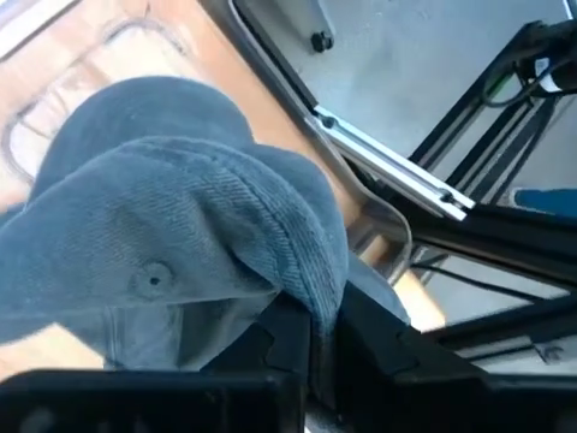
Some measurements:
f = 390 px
### Find the distance between the surface at <285, 23> and the camera. Reply in plain English.
Maybe 34.9 centimeters.

### Camera-to-surface at <281, 334> range? Reply in plain English.
Around 6.7 centimeters.

### Report the point-to-point distance between the surface at <24, 73> and the surface at <535, 84>. Reply in plain English.
Looks like 47.8 centimeters.

### How far back is the surface at <535, 84> relative to the surface at <232, 25>, as seen by the camera? Reply in plain English.
12.5 centimeters.

### How far apart, point to point, are the surface at <232, 25> and the surface at <513, 79>? Reply in plain English.
Straight line: 31.7 centimeters.

### Tell me how far into the scene the surface at <513, 79> sits, measured from the camera. Reply in plain English.
Depth: 42.9 centimeters.

